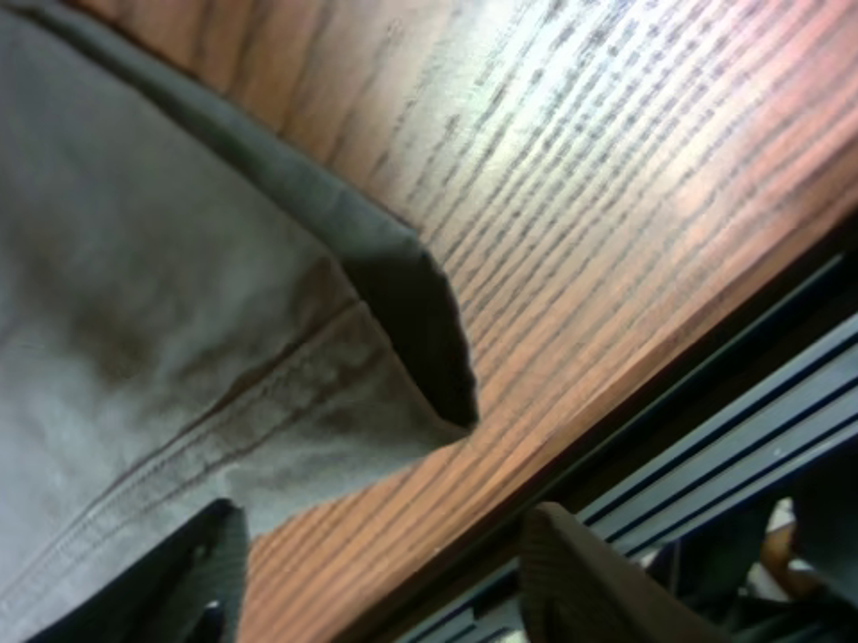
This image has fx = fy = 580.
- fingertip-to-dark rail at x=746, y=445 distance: 125 millimetres
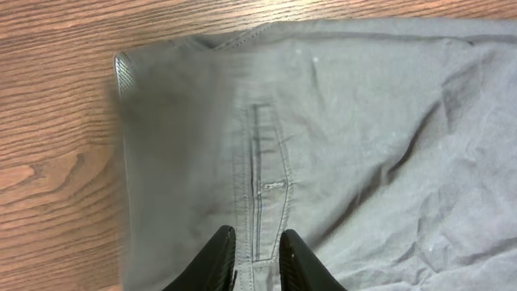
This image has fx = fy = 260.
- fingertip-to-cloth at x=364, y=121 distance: 163 millimetres
